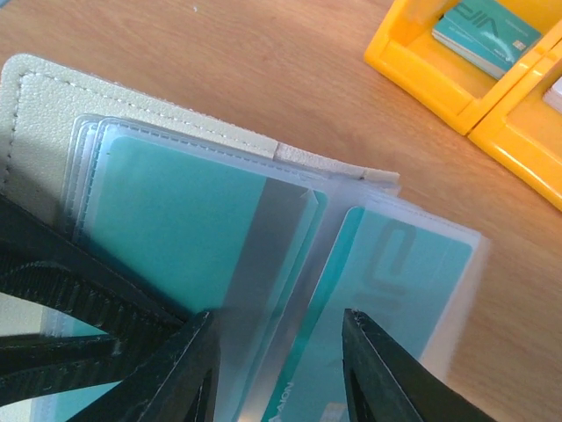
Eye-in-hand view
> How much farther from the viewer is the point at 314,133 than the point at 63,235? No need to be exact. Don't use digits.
twenty-five centimetres
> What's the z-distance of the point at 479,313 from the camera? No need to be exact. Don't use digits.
twenty-seven centimetres
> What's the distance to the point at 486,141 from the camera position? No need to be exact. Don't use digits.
twenty-nine centimetres
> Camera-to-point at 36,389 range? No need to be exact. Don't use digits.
eight centimetres
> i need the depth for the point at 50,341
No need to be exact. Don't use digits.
eight centimetres
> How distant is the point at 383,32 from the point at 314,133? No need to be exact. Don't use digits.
eleven centimetres
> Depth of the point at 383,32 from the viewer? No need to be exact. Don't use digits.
thirty-one centimetres
